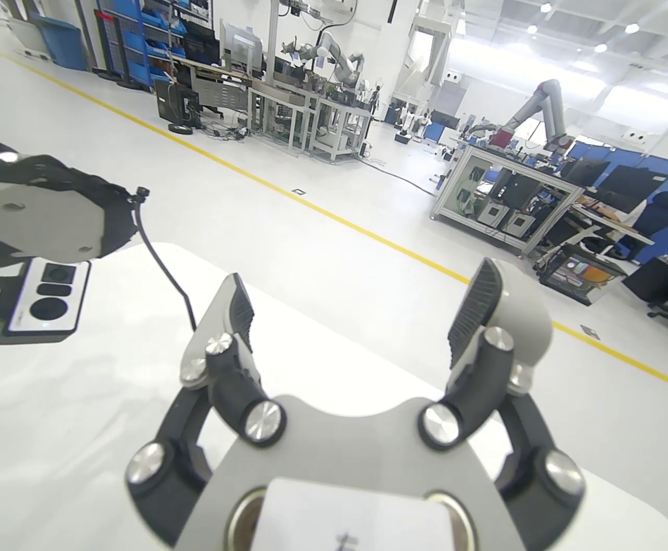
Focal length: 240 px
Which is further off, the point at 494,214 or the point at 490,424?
That would be the point at 494,214.
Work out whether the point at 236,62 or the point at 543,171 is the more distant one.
The more distant is the point at 236,62.
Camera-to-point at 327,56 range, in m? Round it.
About 3.0m.
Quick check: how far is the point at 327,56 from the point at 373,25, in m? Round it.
Roughly 2.8m.
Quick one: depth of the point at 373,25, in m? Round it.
About 4.7m from the camera.
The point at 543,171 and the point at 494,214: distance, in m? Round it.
Roughly 0.6m.
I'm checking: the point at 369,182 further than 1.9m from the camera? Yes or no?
yes
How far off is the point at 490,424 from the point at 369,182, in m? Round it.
Approximately 3.5m.
